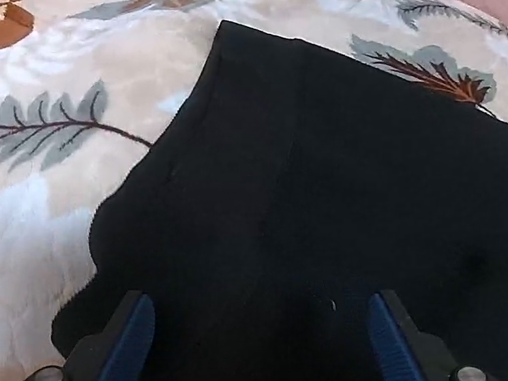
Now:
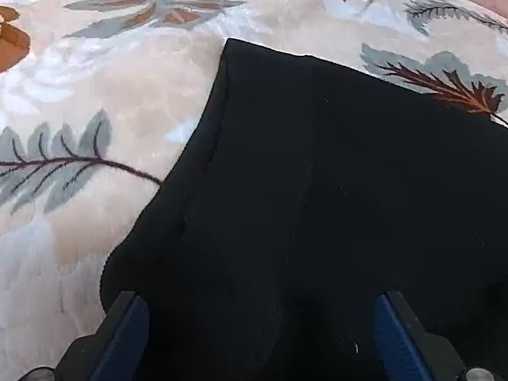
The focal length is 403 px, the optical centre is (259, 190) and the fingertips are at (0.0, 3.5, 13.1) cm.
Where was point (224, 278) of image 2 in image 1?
[207, 229]
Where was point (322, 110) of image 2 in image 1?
[309, 90]
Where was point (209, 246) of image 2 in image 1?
[193, 200]
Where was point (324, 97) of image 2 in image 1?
[311, 78]
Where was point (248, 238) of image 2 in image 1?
[231, 195]
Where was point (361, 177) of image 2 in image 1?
[343, 150]
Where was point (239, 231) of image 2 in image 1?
[222, 189]
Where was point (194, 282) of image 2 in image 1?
[178, 231]
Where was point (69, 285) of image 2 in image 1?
[59, 235]
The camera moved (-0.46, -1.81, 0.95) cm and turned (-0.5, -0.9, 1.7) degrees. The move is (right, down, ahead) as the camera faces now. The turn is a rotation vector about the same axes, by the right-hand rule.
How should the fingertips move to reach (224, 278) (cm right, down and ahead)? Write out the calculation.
Match in image 1: (207, 229)
Lens distortion: small
Without the rotation = (207, 229) rotated by (0.5, 0.9, -1.7) degrees = (215, 227)
Disparity in y = 227 − 278 = -51 px
Pixels from centre = 227 − 190 = 37 px
Depth = (focal length × move down − pixels from centre × move ahead) / disparity = (403 × (-1.81) − 37 × 0.95) / (-51) = (-729.43 − 35.15) / (-51) = -764.58 / (-51) = 15.0 cm
Right of the camera = (x − centre x) × depth / focal length = (224 − 259) × 15.0 / 403 = -1.3 cm
Down from the camera = (y − centre y) × depth / focal length = (278 − 190) × 15.0 / 403 = 3.3 cm
Offset = (right, down, depth) − fingertips = (-1.3, 3.3, 15.0) − (0.0, 3.5, 13.1) = (-1.3, -0.2, 1.9) cm
Would closing now pinch that exact spot? no
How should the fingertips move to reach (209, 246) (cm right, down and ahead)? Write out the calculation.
Match in image 1: (193, 200)
Lens distortion: small
Without the rotation = (193, 200) rotated by (0.5, 0.9, -1.7) degrees = (200, 198)
Disparity in y = 198 − 246 = -48 px
Pixels from centre = 198 − 190 = 8 px
Depth = (focal length × move down − pixels from centre × move ahead) / disparity = (403 × (-1.81) − 8 × 0.95) / (-48) = (-729.43 − 7.6) / (-48) = -737.03 / (-48) = 15.4 cm
Right of the camera = (x − centre x) × depth / focal length = (209 − 259) × 15.4 / 403 = -1.9 cm
Down from the camera = (y − centre y) × depth / focal length = (246 − 190) × 15.4 / 403 = 2.1 cm
Offset = (right, down, depth) − fingertips = (-1.9, 2.1, 15.4) − (0.0, 3.5, 13.1) = (-1.9, -1.4, 2.3) cm
Would closing now pinch that exact spot? no
